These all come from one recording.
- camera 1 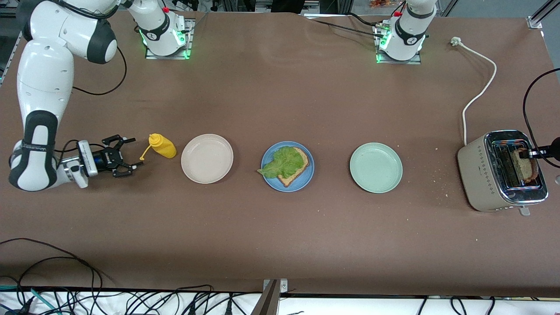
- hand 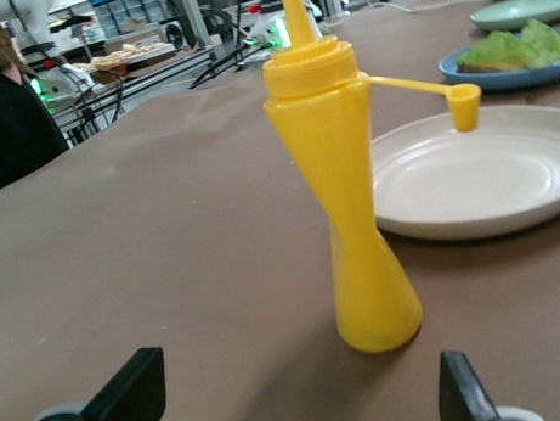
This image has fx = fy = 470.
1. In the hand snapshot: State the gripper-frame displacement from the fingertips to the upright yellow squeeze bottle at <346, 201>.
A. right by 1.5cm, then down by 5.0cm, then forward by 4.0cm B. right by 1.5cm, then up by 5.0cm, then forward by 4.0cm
B.
